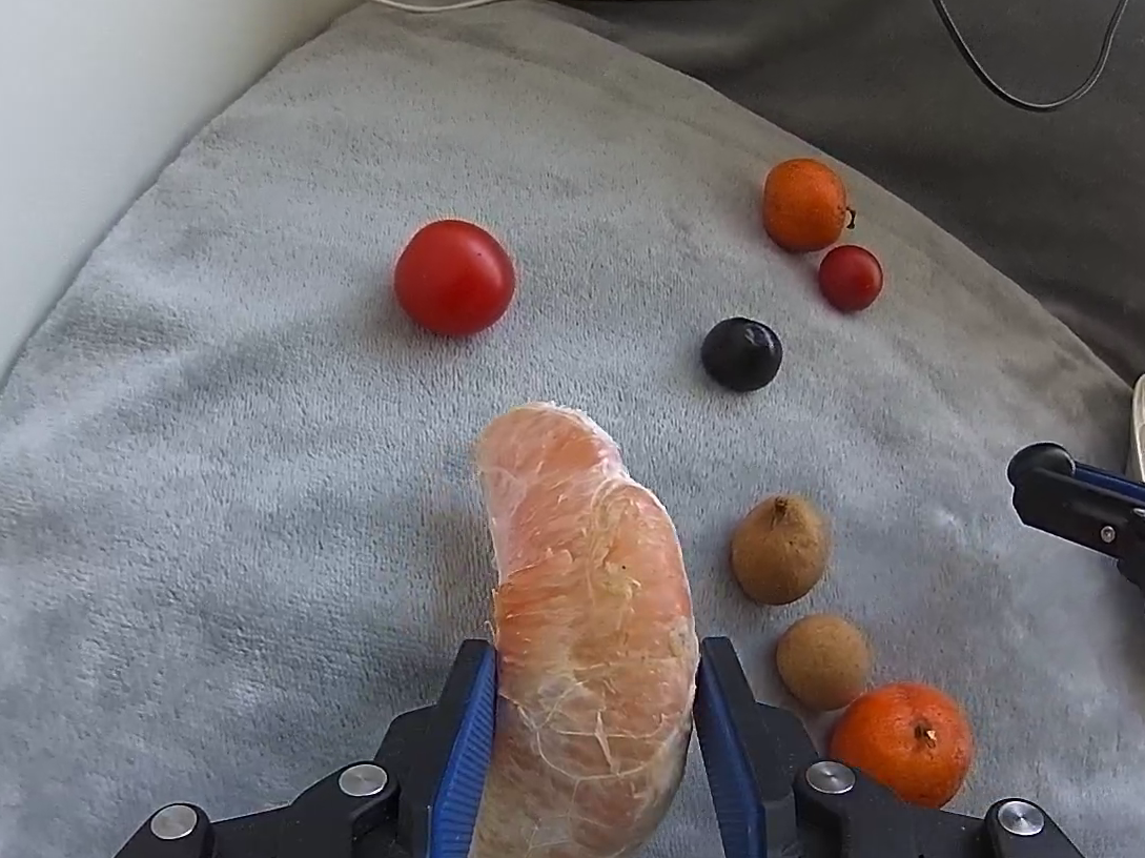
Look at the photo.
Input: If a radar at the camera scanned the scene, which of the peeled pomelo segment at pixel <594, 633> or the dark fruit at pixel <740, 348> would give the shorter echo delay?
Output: The peeled pomelo segment.
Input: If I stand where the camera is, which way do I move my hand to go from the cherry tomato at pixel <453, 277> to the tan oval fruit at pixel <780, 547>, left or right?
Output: Right.
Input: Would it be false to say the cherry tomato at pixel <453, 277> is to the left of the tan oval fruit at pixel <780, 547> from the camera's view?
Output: No.
